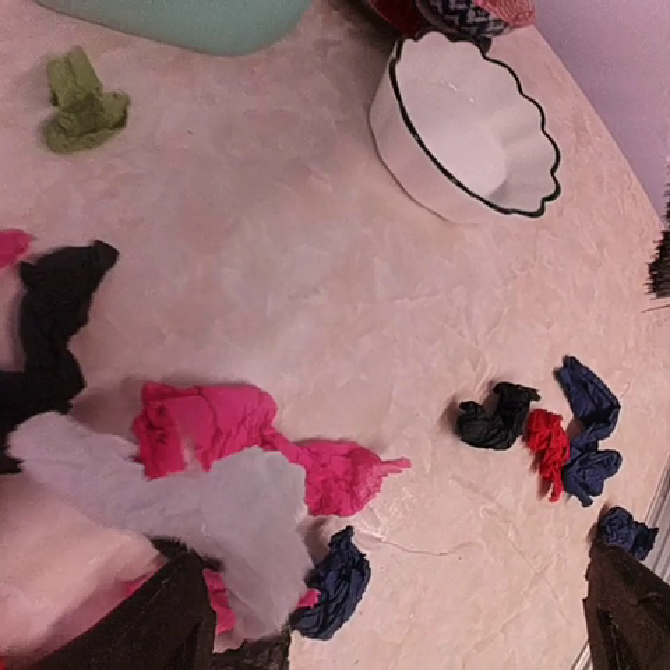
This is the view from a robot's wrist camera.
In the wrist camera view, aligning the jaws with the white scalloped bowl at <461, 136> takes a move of 4.8 centimeters right and 7.0 centimeters up.
